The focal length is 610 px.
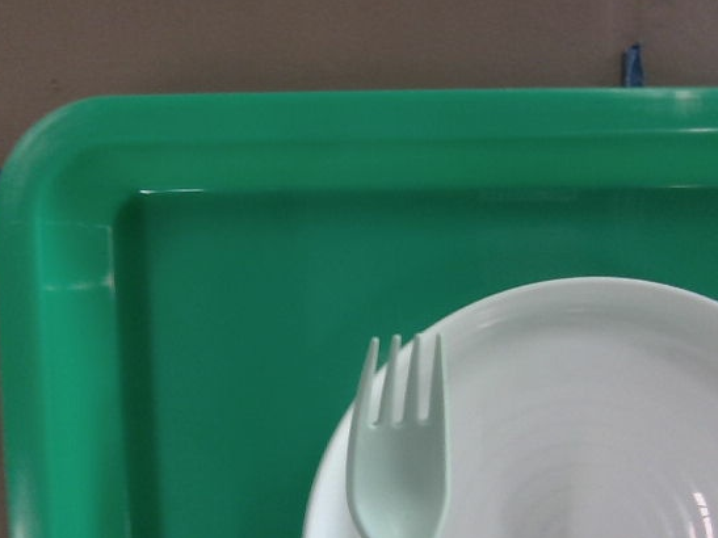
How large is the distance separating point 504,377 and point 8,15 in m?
0.210

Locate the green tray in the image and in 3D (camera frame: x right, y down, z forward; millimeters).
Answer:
(202,362), at (-53, 32, 206)

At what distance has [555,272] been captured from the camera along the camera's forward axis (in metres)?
0.207

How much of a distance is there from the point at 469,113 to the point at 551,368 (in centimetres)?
8.9

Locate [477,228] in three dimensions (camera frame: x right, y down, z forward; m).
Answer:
(0.040, -0.014, 0.207)

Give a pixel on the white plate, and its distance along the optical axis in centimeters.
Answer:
(624,440), 20.4 centimeters

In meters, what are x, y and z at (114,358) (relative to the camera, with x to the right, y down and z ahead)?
(-0.083, 0.031, 0.206)

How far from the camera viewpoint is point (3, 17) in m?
0.211

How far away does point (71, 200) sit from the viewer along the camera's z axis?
0.193 meters

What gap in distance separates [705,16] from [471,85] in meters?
0.084

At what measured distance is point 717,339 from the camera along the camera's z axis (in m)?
0.193

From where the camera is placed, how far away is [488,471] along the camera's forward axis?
0.204 metres

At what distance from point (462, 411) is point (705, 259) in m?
0.098

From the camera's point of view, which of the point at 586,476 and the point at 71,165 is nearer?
the point at 71,165

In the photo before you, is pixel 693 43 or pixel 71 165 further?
pixel 693 43

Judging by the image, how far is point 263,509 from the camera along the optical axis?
0.207 metres

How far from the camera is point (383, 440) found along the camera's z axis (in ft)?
0.488

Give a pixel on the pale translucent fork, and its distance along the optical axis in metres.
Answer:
(397, 459), 0.146 metres

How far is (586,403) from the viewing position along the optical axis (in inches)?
8.02
